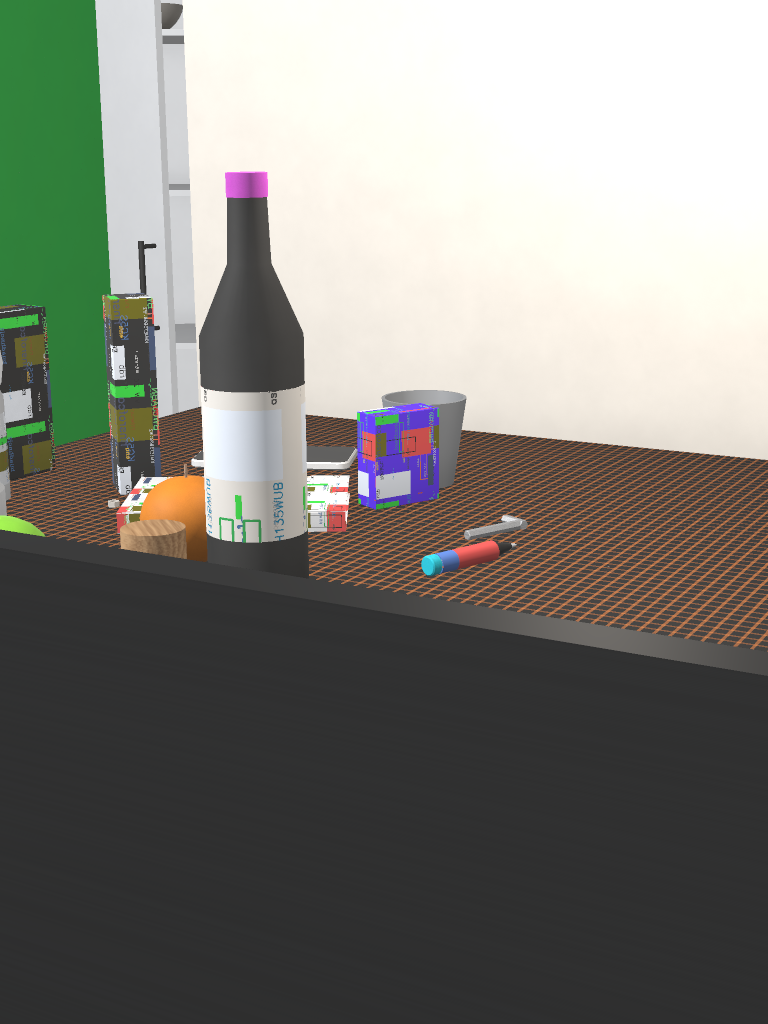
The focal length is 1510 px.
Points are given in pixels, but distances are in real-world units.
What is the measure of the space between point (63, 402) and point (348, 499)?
0.619 metres

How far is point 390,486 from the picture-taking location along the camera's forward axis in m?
1.348

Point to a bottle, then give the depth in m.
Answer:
(253,401), 1.069 m

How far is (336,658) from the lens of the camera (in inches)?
19.75

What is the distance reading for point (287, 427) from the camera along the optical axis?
1.085 metres

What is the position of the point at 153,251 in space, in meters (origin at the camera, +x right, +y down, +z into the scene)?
(-0.408, -0.461, 2.673)

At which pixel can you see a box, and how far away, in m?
(131, 388), 1.387 m

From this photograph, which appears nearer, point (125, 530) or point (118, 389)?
point (125, 530)

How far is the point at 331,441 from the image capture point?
1638 millimetres

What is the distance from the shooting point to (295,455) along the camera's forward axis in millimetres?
1096

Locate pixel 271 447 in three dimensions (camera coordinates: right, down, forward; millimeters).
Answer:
(-81, -46, 1081)

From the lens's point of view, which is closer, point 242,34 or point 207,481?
point 207,481

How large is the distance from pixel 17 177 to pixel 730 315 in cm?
83.1

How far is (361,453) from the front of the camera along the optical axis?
4.429 ft

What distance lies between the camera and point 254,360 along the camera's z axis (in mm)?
1062

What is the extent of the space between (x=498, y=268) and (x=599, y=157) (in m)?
0.162

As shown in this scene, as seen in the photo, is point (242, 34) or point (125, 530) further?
point (242, 34)

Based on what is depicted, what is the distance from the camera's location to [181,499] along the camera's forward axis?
1.149 m

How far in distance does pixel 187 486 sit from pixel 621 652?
2.441 feet
